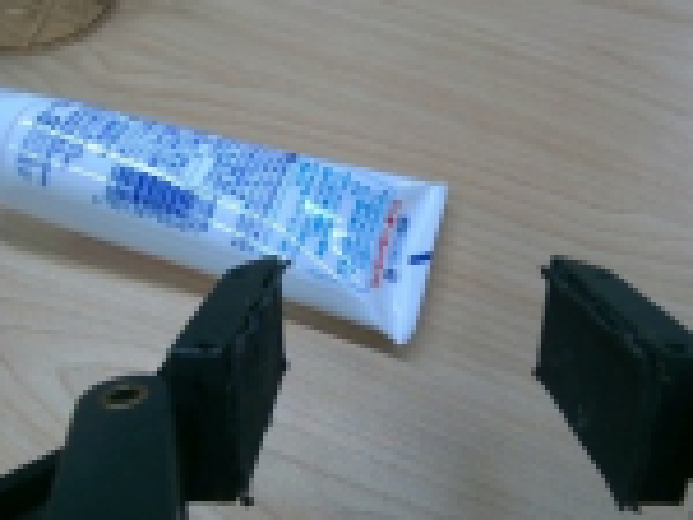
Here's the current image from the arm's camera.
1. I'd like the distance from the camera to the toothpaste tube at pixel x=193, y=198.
The toothpaste tube at pixel x=193, y=198 sits 15 centimeters from the camera.
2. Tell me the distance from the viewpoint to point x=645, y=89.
The photo places point x=645, y=89 at a depth of 22 centimeters.
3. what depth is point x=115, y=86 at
The distance between the camera and point x=115, y=86 comes out to 23 centimeters.
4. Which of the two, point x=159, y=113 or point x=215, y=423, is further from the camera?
Between point x=159, y=113 and point x=215, y=423, the greater distance from the camera belongs to point x=159, y=113.
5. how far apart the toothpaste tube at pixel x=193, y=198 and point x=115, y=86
The Euclidean distance from the toothpaste tube at pixel x=193, y=198 to point x=115, y=86 measures 11 centimeters.
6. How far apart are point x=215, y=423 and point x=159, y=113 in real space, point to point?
A string stretched from point x=215, y=423 to point x=159, y=113 would measure 18 centimeters.
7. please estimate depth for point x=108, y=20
The depth of point x=108, y=20 is 26 centimeters.
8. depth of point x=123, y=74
The range from the camera to point x=123, y=74 is 23 centimeters.
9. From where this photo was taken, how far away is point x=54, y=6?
In this image, the depth of point x=54, y=6 is roughly 24 centimeters.
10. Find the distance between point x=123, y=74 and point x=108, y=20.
Point x=123, y=74 and point x=108, y=20 sit about 5 centimeters from each other.
